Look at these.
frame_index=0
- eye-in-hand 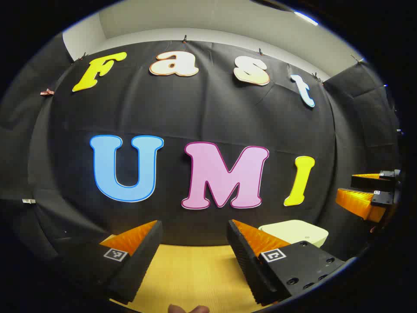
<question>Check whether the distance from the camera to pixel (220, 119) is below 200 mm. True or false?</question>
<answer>false</answer>
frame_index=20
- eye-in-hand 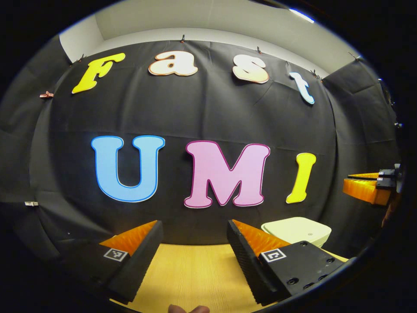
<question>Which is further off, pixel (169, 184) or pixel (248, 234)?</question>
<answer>It would be pixel (169, 184).</answer>
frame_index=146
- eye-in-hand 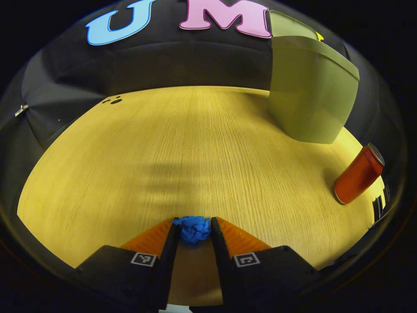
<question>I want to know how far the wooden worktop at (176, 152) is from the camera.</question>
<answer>About 226 mm.</answer>
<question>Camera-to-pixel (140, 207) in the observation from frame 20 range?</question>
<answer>Maybe 501 mm.</answer>
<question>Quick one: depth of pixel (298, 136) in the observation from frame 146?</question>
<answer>The depth is 263 mm.</answer>
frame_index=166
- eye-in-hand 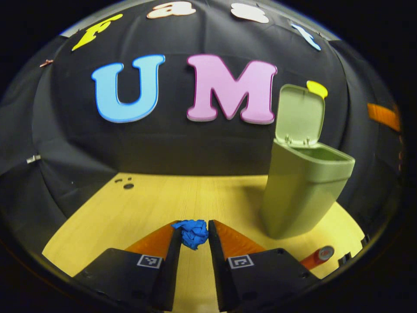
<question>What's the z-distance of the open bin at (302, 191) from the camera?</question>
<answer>The camera is 231 mm from the open bin at (302, 191).</answer>
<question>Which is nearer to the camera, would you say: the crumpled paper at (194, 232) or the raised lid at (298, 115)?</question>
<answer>Going with the crumpled paper.</answer>
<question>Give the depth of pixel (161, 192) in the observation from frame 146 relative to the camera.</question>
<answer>169 mm, roughly.</answer>
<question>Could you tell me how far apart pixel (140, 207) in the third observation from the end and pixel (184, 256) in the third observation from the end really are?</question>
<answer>Around 351 mm, point to point.</answer>
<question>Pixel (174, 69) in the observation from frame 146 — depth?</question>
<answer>Estimated at 448 mm.</answer>
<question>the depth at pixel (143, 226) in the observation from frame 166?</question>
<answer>Roughly 342 mm from the viewpoint.</answer>
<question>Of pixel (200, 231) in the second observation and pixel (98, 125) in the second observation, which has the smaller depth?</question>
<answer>Pixel (98, 125) in the second observation, I think.</answer>
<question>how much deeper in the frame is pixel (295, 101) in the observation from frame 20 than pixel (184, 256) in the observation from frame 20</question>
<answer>Roughly 120 mm.</answer>
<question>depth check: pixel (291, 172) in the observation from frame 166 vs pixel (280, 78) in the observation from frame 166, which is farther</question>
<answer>Pixel (280, 78) in the observation from frame 166.</answer>
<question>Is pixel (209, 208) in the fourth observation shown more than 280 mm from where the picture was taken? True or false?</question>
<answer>true</answer>
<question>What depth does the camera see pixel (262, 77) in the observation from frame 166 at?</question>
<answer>Close to 441 mm.</answer>
